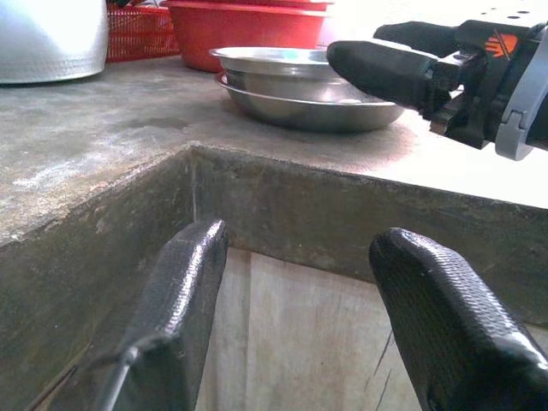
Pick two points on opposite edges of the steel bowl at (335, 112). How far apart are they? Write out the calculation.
Actual size ≈ 13.4 cm
Edge pixels: (231, 96), (392, 121)
Apparent size = √((392 - 231)² + (121 - 96)²) = 163 px
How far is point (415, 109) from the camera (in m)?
0.185
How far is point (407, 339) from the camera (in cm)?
7.9
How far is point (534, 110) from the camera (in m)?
0.146
